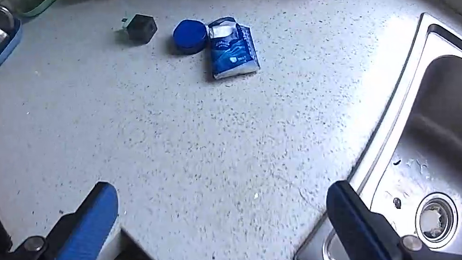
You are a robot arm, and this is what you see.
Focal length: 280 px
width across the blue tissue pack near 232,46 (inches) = 2.0
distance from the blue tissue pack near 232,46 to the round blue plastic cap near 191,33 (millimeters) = 55
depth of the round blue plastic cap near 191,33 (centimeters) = 33.4
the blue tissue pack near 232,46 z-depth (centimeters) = 32.0
